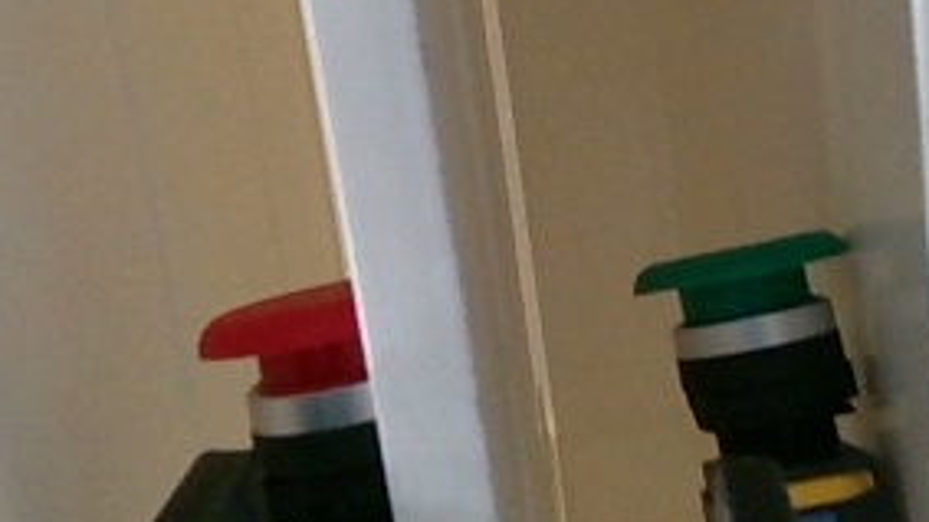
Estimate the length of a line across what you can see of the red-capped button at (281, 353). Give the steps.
Actual size ≈ 1.4 cm
Opposite edges: (270, 299), (291, 396)
Apparent size = √((291 - 270)² + (396 - 299)²) = 99 px
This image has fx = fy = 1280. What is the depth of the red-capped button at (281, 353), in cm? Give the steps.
Depth = focal length · actual size / apparent size = 1280 · 1.4 / 99 = 18.1 cm
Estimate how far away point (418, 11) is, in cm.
13.6
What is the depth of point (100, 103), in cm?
21.4
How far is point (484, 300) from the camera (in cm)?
14.7
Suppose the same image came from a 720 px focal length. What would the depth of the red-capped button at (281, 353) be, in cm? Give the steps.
Depth = focal length · actual size / apparent size = 720 · 1.4 / 99 = 10.2 cm
